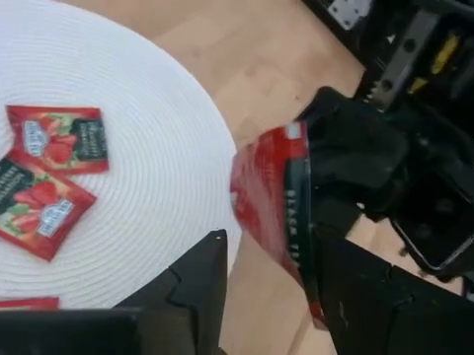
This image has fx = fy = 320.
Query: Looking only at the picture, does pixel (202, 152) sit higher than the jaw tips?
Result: yes
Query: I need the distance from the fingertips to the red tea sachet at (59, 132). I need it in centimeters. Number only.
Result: 24.3
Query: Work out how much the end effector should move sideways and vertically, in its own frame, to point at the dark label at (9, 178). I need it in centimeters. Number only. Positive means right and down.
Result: (-18.7, 2.7)
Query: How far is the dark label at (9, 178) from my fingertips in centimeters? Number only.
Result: 23.2
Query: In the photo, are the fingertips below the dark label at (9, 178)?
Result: yes
